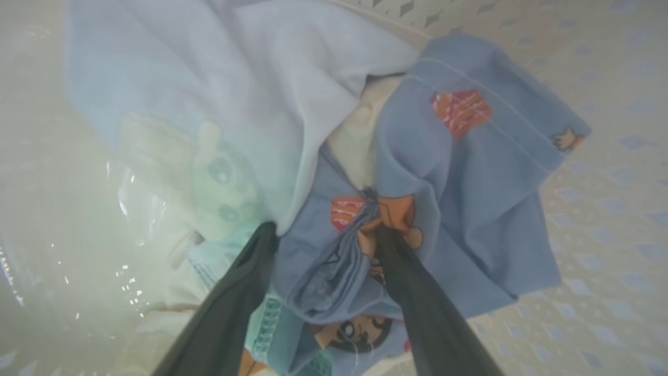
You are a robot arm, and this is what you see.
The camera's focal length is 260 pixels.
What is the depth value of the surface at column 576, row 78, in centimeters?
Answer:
14.9
